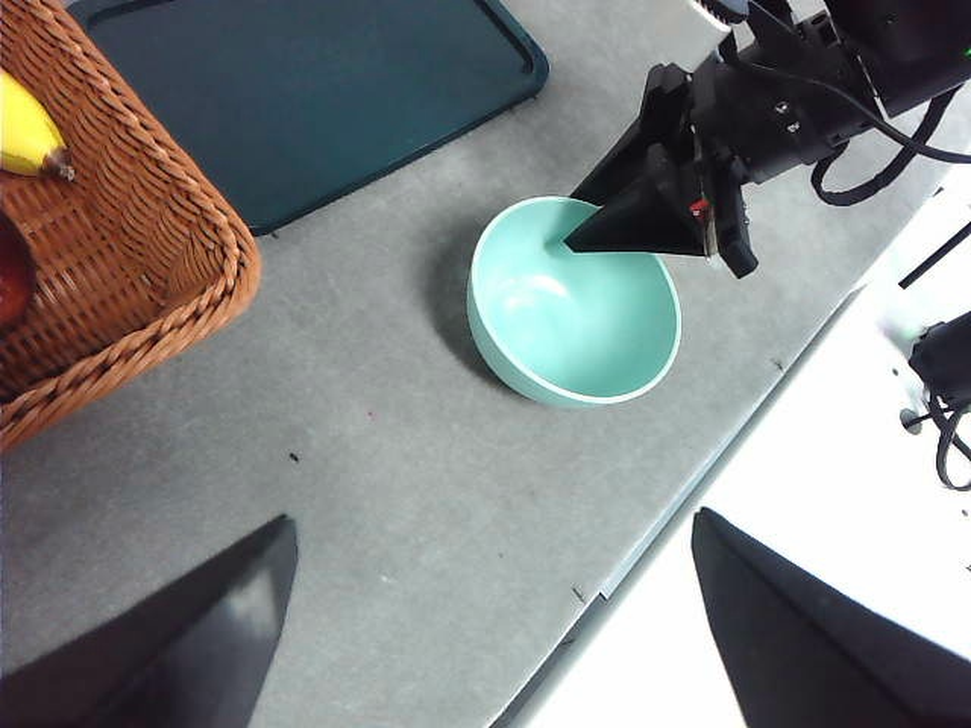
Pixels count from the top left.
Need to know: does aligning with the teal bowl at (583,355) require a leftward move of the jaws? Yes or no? No
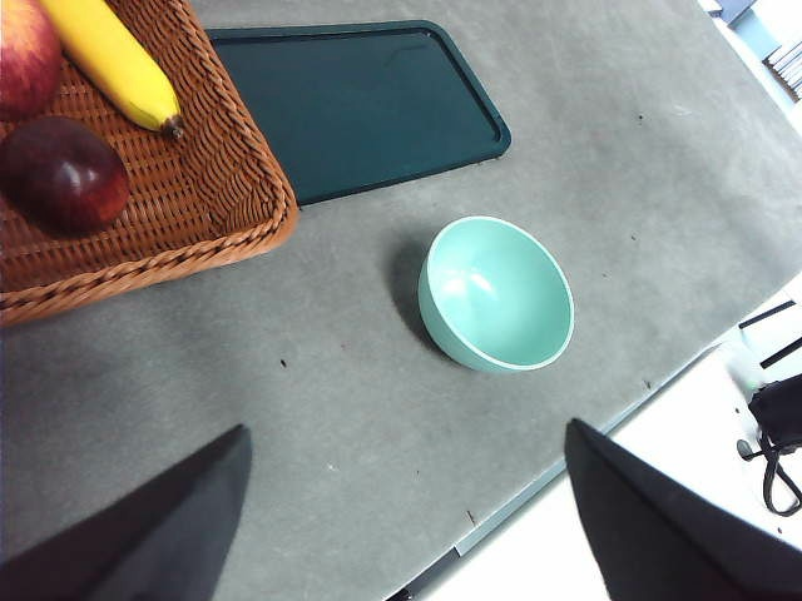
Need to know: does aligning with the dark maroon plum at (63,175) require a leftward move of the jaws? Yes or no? Yes
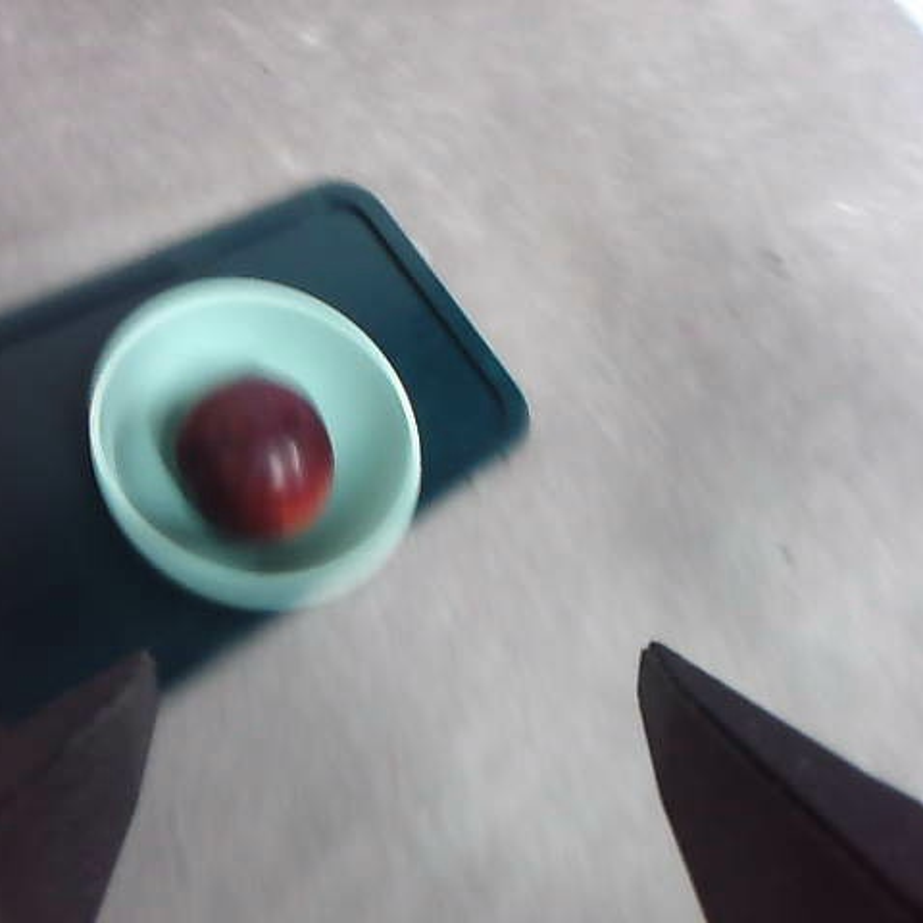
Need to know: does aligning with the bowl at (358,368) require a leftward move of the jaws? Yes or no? Yes
